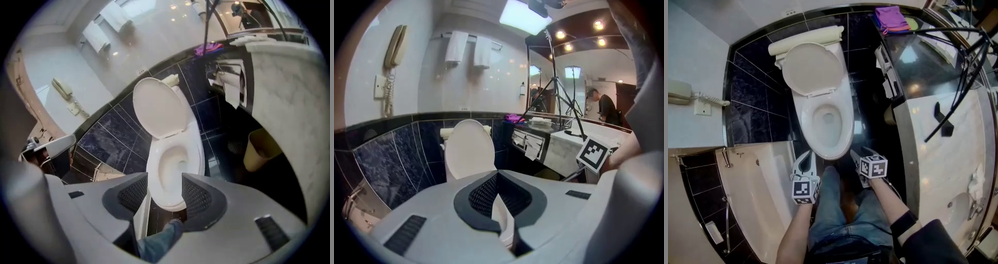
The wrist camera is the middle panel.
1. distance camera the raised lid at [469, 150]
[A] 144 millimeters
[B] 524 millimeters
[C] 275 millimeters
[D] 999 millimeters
[B]
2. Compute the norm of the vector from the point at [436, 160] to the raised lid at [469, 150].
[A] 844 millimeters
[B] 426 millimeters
[B]
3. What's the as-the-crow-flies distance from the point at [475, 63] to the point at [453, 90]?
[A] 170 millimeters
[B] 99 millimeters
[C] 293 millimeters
[C]
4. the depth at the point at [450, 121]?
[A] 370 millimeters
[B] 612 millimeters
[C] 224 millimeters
[B]
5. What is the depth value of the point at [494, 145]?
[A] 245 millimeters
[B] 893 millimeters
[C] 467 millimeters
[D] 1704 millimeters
[B]
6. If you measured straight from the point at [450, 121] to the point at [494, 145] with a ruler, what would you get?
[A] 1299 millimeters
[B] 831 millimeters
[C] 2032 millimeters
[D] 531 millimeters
[D]
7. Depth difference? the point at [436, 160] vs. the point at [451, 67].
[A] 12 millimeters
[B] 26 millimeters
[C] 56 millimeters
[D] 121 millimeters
[D]
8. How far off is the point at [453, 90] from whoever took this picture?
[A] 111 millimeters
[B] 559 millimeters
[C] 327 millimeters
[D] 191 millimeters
[B]
